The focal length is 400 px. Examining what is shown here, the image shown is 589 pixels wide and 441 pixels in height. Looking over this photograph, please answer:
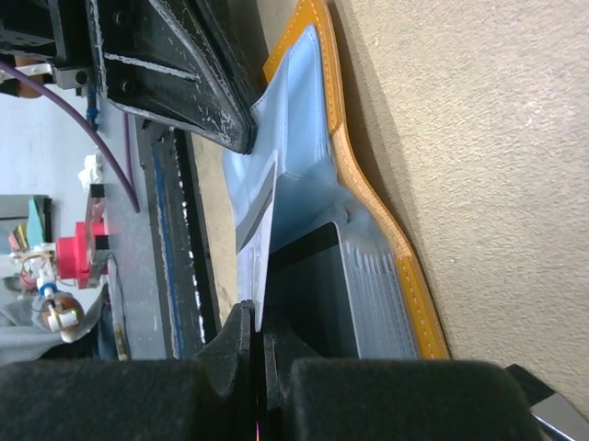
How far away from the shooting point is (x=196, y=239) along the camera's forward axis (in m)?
0.307

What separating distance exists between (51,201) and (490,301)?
2.898 metres

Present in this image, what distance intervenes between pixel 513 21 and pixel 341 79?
59mm

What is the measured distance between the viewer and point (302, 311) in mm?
144

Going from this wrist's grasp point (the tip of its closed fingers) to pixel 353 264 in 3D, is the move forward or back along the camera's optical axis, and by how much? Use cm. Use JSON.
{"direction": "back", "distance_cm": 3.0}

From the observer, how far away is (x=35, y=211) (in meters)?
2.342

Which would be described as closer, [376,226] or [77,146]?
[376,226]

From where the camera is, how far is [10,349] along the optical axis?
102.5cm

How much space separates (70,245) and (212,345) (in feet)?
3.468

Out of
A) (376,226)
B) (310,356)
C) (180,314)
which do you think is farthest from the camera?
(180,314)

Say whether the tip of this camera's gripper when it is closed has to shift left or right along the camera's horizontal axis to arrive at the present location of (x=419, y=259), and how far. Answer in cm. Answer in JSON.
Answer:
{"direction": "right", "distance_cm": 4.8}

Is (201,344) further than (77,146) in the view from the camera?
No

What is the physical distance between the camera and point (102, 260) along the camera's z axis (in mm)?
805

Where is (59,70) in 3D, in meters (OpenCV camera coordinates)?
(-0.107, -0.068, 0.173)

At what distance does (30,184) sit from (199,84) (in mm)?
2838

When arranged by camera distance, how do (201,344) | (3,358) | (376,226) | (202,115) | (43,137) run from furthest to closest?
(43,137), (3,358), (201,344), (202,115), (376,226)

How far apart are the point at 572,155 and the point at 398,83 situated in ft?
0.170

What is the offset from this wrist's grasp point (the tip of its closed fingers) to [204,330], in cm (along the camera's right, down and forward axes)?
(-5.3, 5.2, 14.0)

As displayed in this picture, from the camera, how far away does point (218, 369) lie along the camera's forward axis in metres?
0.080

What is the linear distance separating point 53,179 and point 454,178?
291.5 centimetres

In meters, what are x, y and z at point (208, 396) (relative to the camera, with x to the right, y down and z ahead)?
(-0.009, 0.018, 0.040)

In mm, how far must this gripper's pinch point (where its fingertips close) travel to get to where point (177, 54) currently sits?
105

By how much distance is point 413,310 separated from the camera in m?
0.111

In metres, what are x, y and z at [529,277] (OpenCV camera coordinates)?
(0.051, 0.012, 0.090)

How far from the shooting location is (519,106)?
0.090m

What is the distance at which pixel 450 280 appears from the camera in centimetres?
10.7

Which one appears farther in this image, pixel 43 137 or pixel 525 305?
pixel 43 137
